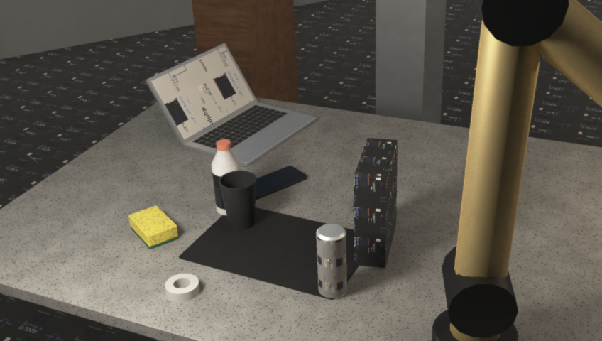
nearest pick (the box at column 375, row 202, the laptop at column 221, row 108)	box
the sponge at column 153, row 227 depth from viewpoint (feet)	5.3
line length the surface at column 410, row 79 to the box at column 375, row 202 (feet)	4.7
the laptop at column 221, row 108–the surface at column 515, row 97 distance (feet)	3.9
the sponge at column 153, row 227–the surface at column 462, row 285 distance (feet)	2.3
farther from camera (the surface at column 410, row 79 vs the surface at column 254, row 178)	surface at column 410, row 79
camera-to-surface at column 280, row 190 distance (feet)	5.9
